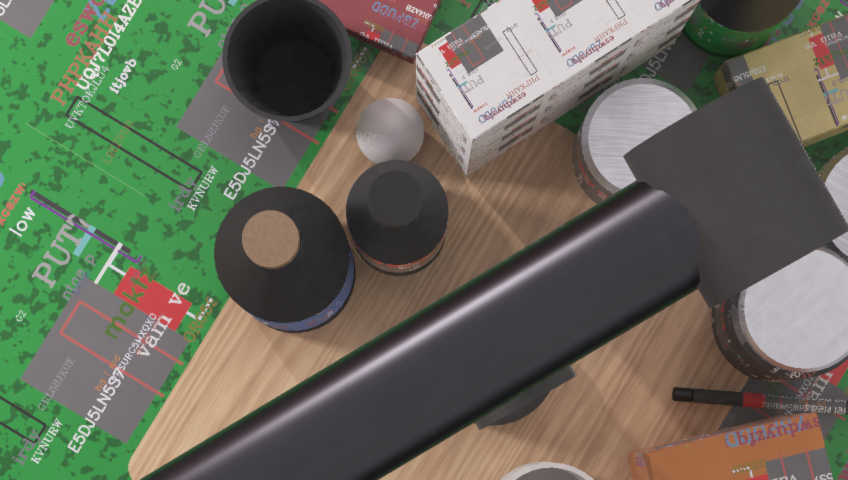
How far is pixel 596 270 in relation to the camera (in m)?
1.097

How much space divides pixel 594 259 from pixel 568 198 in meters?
0.722

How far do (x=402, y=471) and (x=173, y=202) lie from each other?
22.3 cm

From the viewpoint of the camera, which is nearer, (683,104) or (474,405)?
(474,405)

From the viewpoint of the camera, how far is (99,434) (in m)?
1.808

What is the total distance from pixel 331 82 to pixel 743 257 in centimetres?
76.2

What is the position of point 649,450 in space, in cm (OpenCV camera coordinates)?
(13.3, 12.4, 169.4)

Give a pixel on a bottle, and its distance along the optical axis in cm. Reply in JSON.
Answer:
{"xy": [397, 217], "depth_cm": 158.5}

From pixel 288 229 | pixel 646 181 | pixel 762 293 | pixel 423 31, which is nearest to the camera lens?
pixel 646 181

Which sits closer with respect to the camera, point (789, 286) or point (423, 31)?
point (789, 286)

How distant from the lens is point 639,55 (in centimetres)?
174.7

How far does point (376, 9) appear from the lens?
1796 mm

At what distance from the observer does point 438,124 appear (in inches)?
69.72

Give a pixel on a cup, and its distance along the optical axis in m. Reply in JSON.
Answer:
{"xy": [287, 58], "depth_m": 1.821}

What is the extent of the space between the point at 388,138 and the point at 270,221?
0.275 metres

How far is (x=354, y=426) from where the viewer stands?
110.7 cm

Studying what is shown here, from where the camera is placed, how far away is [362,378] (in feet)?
3.641

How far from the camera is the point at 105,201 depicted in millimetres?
1818

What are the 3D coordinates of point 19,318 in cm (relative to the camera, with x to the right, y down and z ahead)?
(-25.5, 4.9, 181.3)
